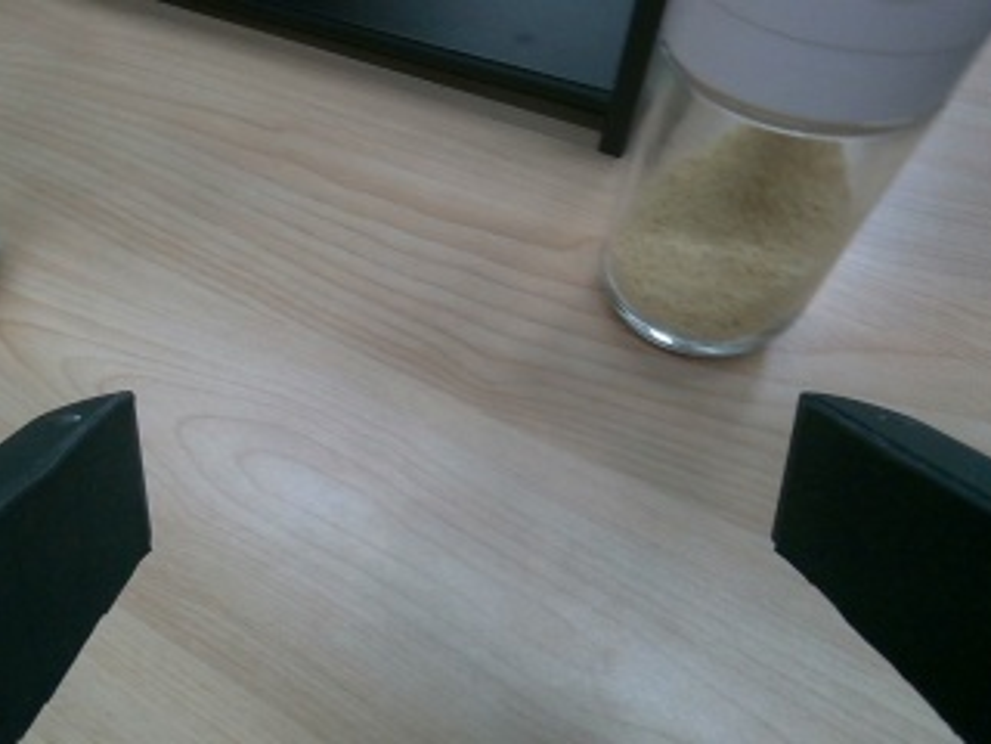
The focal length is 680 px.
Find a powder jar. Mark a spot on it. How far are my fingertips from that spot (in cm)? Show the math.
Where the fingertips would meet: at (457, 410), depth ≈ 11.2 cm
Powder jar: at (800, 85), depth ≈ 12.9 cm
Forward = object depth − fingertip depth = 12.9 − 11.2 = 1.7 cm
Right of the fingertips ≈ 6.7 cm
Down from the fingertips ≈ -6.2 cm
Distance = √(forward² + right² + down²) = √(1.7² + 6.7² + (-6.2)²) = 9.3 cm
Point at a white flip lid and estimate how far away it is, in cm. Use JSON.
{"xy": [850, 63], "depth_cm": 12.3}
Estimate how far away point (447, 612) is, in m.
0.156
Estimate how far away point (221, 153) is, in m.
0.264
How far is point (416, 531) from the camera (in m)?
0.168
